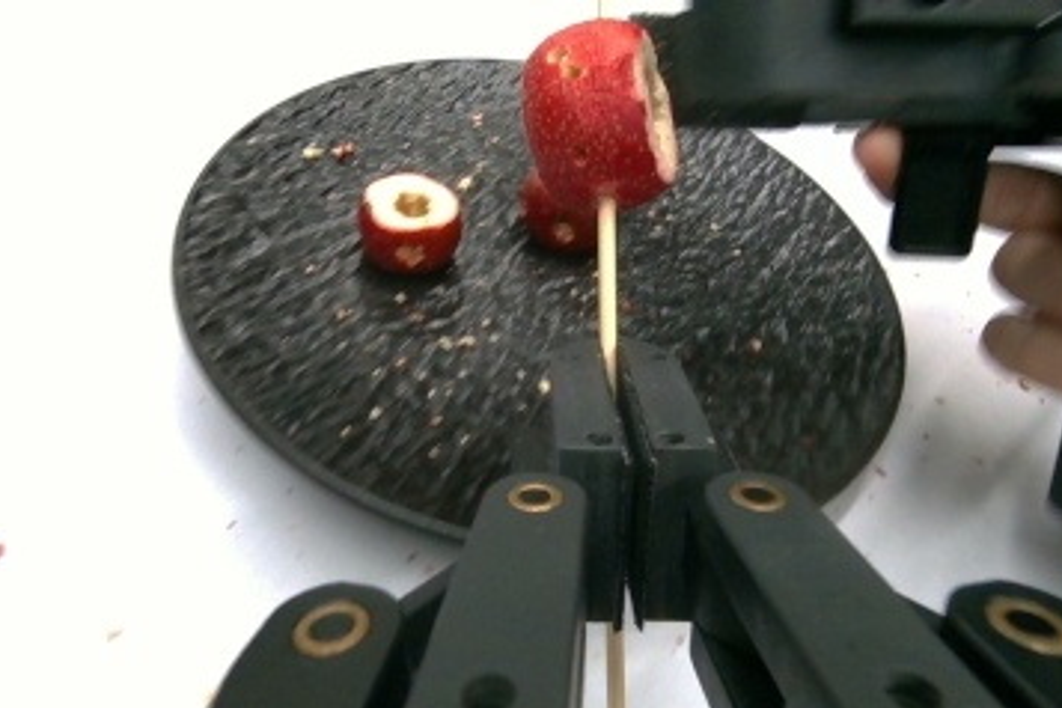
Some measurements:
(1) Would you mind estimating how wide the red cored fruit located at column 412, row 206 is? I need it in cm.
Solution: 2.8 cm
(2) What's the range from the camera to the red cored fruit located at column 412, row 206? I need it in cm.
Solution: 18.8 cm
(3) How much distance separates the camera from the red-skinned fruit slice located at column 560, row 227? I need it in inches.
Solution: 7.8 in
